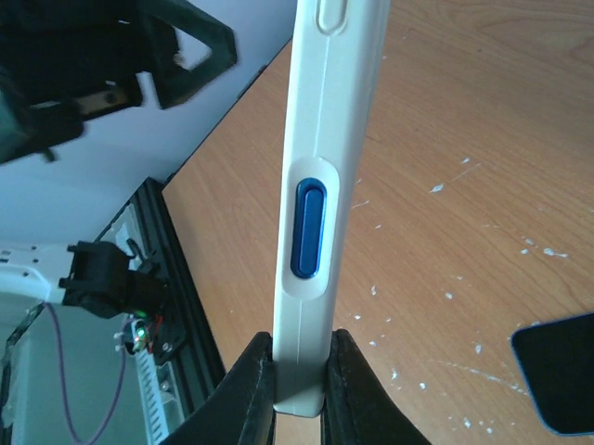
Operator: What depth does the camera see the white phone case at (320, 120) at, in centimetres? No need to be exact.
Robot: roughly 6 centimetres
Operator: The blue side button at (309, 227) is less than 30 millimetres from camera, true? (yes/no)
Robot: no
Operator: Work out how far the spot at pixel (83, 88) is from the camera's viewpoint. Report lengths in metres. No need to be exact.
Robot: roughly 0.18 metres
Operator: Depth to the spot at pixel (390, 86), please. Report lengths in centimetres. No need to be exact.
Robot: roughly 46 centimetres
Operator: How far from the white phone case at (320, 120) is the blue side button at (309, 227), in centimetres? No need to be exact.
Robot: roughly 2 centimetres
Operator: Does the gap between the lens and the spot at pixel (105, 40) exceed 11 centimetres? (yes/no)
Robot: yes
